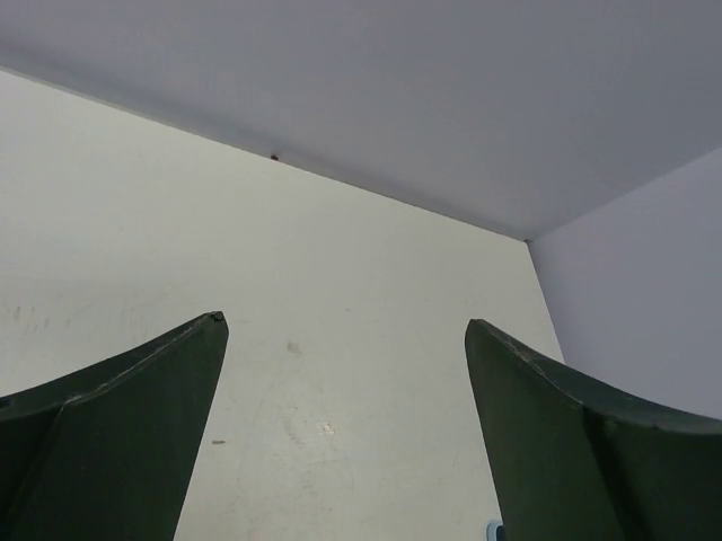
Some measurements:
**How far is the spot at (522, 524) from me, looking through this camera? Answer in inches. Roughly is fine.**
approximately 4 in

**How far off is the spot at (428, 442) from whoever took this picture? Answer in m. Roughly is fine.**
approximately 0.57 m

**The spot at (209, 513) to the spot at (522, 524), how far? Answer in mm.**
approximately 360 mm

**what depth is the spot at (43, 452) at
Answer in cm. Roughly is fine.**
approximately 7 cm

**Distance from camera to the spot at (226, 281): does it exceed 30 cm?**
yes

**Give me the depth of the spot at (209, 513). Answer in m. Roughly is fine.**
approximately 0.38 m

